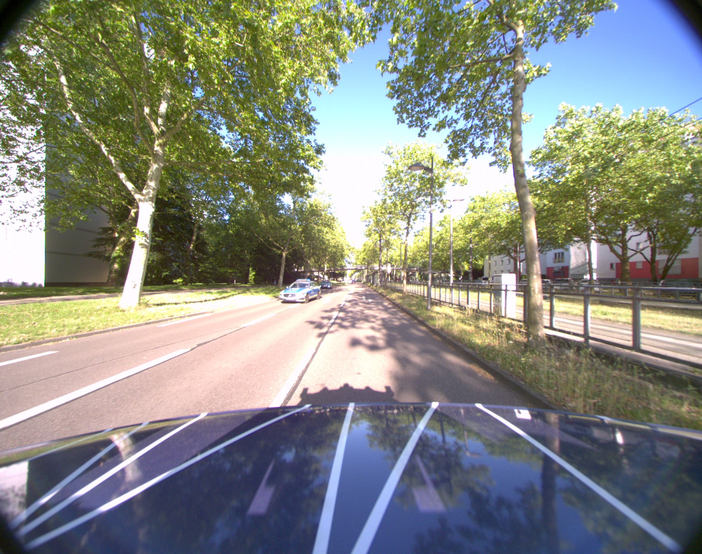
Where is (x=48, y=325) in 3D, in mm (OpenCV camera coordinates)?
(-9544, 1419, 7750)

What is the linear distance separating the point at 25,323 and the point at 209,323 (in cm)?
499

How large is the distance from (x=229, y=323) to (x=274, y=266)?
38299 mm

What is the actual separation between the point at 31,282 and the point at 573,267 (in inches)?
2719

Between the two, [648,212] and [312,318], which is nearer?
[312,318]

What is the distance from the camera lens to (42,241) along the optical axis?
22968mm

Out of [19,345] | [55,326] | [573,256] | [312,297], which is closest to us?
[19,345]

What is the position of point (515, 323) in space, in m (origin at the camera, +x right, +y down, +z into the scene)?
(3.63, 0.98, 5.50)

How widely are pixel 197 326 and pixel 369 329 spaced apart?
6.50m

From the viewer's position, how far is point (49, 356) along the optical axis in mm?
5786

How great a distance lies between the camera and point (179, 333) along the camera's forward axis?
8144mm

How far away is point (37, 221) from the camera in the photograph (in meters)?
22.8

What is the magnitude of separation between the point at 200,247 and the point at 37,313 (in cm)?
2746

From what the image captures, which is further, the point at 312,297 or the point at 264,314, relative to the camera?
the point at 312,297

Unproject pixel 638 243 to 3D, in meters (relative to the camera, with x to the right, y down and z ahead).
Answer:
(41.72, -5.34, 35.91)

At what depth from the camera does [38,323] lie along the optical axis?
307 inches

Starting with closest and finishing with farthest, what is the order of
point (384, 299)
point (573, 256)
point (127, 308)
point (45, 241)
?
point (127, 308), point (384, 299), point (45, 241), point (573, 256)

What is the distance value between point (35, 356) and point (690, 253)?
5531 centimetres

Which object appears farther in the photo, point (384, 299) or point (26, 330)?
point (384, 299)

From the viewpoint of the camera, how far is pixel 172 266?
25.8 m

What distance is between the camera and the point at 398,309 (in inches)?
495

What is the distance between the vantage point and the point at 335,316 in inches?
435

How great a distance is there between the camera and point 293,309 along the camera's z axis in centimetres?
1445
